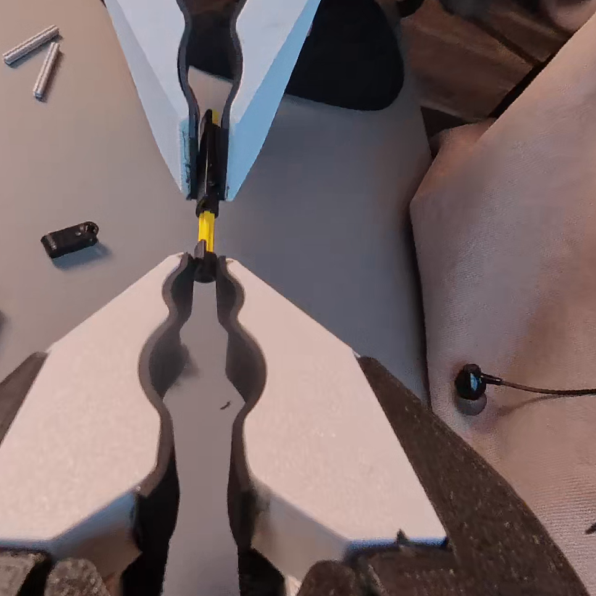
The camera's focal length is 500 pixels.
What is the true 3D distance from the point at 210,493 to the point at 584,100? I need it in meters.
Approximately 0.23 meters
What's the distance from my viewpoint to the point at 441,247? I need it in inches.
Approximately 10 inches
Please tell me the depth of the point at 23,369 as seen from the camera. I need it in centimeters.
Approximately 8 centimeters
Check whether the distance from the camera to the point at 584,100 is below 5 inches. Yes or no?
No
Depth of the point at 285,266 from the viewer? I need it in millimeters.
Approximately 248 millimeters
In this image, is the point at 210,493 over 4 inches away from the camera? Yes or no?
Yes
